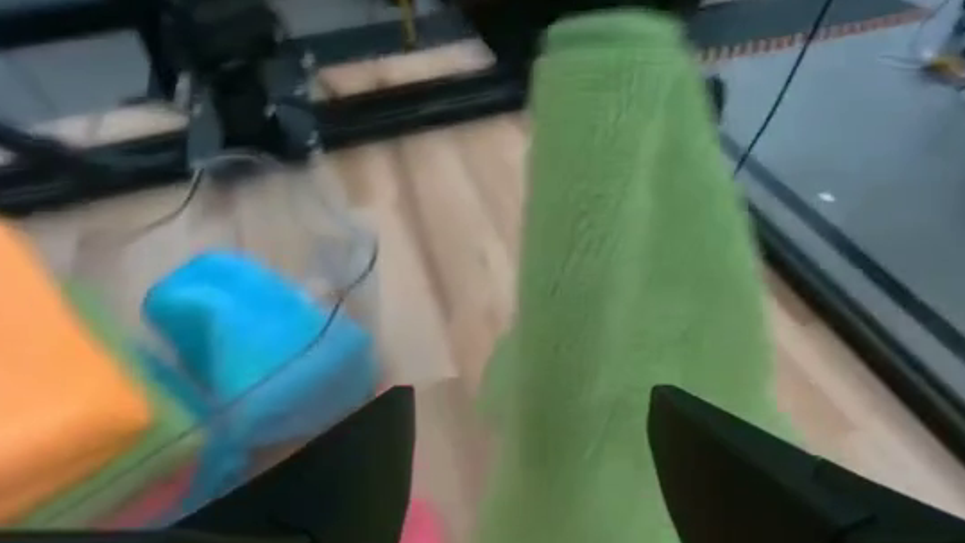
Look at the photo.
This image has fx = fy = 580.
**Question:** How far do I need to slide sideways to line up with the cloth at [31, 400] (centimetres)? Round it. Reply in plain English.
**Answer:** Seen from the wrist camera, the cloth at [31, 400] is offset from the fingertips by 21 cm to the left.

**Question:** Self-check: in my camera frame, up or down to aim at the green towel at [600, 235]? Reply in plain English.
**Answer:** In the gripper's camera frame, the direction toward the green towel at [600, 235] is up.

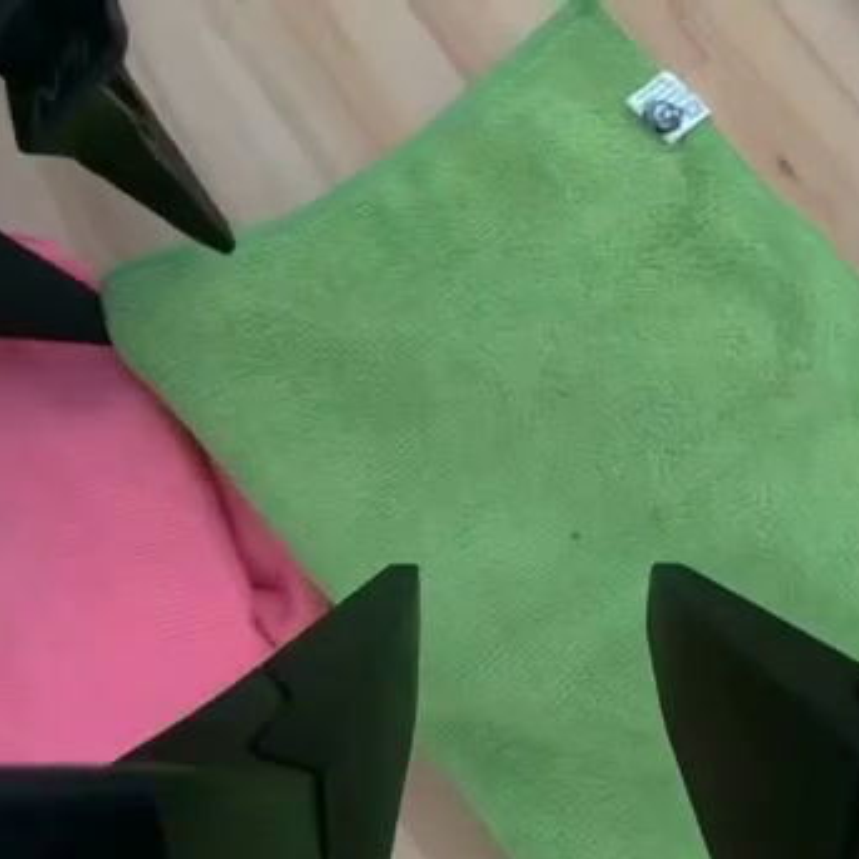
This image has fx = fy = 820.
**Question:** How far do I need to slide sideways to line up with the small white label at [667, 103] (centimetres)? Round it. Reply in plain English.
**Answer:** Seen from the wrist camera, the small white label at [667, 103] is offset from the fingertips by 5 cm to the right.

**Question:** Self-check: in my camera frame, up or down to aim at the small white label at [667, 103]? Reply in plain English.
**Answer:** In the gripper's camera frame, the direction toward the small white label at [667, 103] is up.

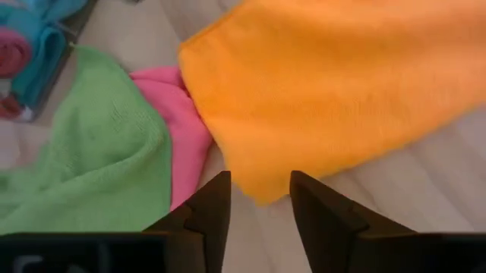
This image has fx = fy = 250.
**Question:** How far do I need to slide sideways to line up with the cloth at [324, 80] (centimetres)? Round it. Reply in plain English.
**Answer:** Seen from the wrist camera, the cloth at [324, 80] is offset from the fingertips by 4 cm to the right.

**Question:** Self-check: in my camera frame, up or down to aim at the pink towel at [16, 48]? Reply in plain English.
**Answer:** In the gripper's camera frame, the direction toward the pink towel at [16, 48] is up.

